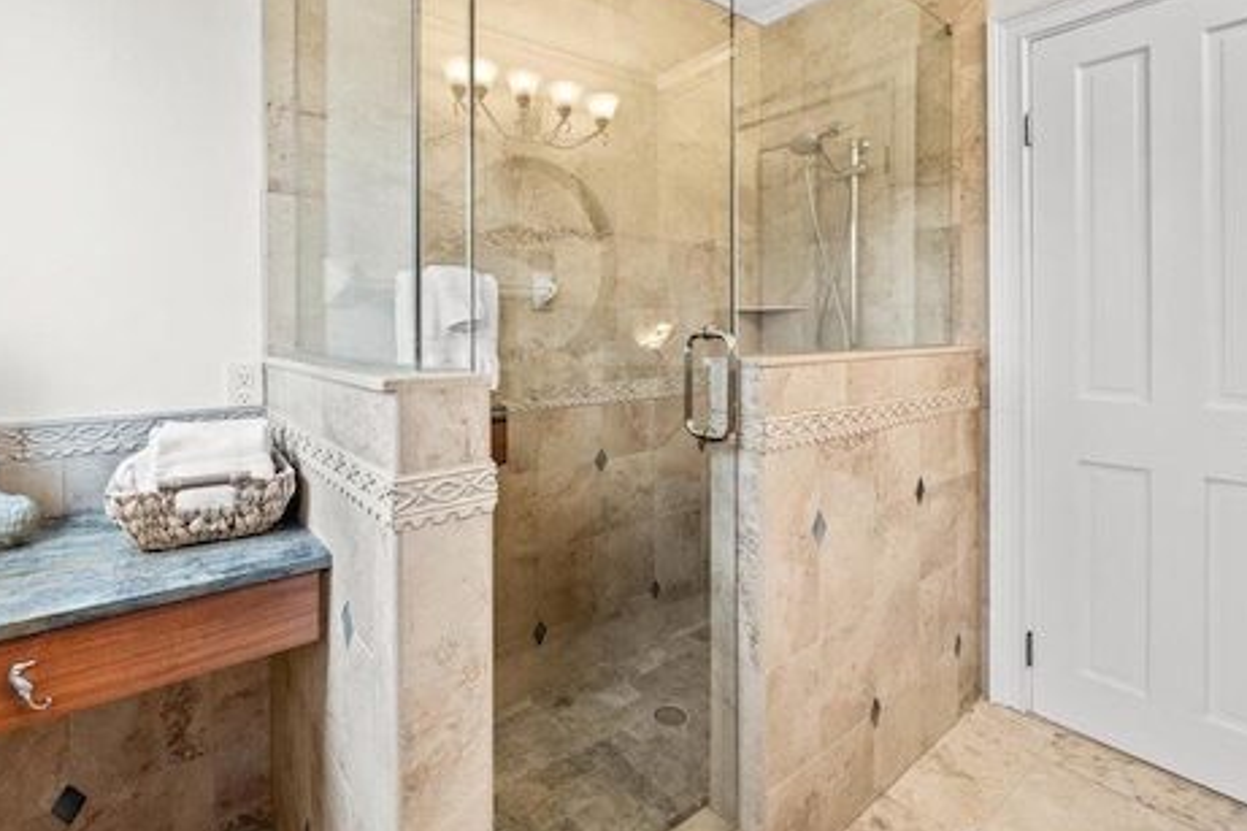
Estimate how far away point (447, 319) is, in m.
1.227
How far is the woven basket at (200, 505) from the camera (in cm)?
115.9
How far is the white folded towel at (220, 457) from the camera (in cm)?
123.8
